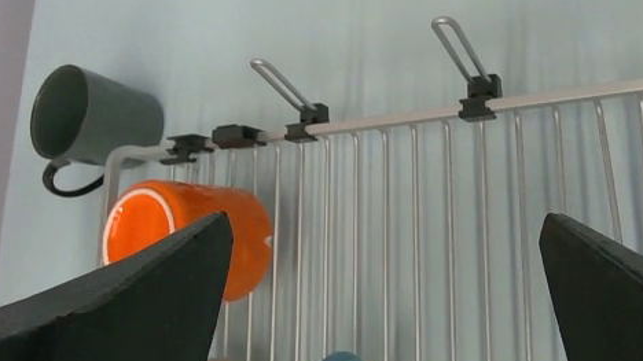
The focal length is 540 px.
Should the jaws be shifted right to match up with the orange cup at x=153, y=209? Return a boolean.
false
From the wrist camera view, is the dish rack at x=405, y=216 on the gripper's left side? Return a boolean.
false
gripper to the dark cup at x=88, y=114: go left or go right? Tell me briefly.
Left, I think.
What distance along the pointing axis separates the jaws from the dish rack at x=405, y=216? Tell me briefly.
Estimated 5.5 in.
